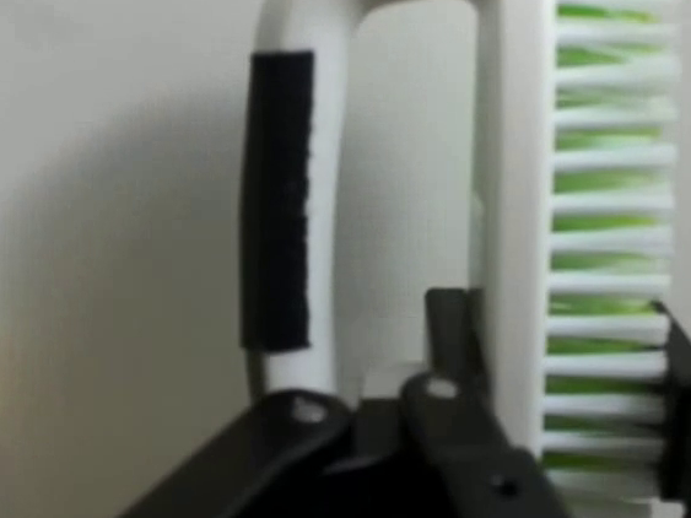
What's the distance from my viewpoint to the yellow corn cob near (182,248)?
not in the image

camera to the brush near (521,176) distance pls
about 0.127 metres

